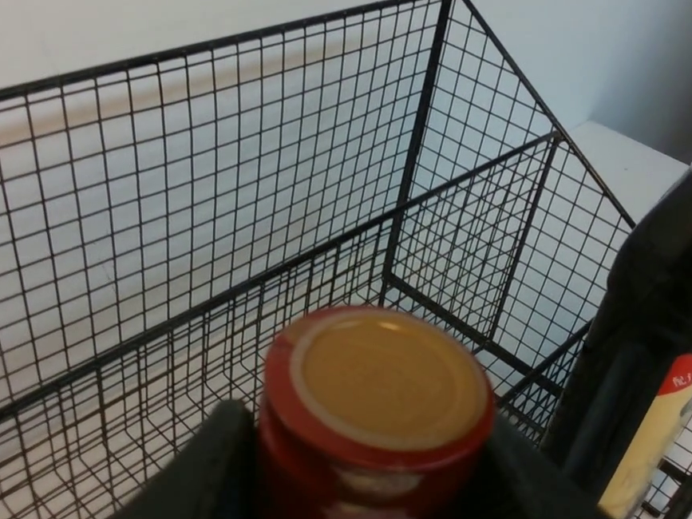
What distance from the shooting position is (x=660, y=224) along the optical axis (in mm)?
268

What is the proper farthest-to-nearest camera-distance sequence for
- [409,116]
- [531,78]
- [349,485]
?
[531,78] > [409,116] > [349,485]

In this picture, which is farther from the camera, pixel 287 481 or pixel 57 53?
pixel 57 53

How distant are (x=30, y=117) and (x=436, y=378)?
0.873 ft

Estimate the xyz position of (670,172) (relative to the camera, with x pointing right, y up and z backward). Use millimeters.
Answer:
(378, 101, -850)

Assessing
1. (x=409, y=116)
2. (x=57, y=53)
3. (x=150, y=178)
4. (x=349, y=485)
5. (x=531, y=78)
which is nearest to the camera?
(x=349, y=485)

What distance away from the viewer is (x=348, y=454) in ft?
0.282

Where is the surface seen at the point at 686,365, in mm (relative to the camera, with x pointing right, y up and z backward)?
(130, -41, -277)

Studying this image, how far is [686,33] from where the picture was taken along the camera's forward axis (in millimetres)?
974

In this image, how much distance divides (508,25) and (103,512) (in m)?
0.479

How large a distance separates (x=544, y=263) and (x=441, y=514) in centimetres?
60.5

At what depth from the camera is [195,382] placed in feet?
1.593

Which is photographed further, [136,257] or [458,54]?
[458,54]

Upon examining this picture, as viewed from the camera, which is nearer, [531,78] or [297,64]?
[297,64]

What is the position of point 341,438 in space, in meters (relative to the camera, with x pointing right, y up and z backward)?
(-0.001, -0.022, -0.088)

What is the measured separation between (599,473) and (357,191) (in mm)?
291

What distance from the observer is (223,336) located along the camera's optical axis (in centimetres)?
52.5

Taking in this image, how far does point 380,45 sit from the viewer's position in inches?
19.02

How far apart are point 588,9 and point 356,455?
718 millimetres

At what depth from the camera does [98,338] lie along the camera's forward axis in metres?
0.424

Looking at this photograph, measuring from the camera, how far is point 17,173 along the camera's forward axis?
327 millimetres

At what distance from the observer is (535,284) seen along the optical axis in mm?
644

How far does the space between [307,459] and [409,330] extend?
28mm
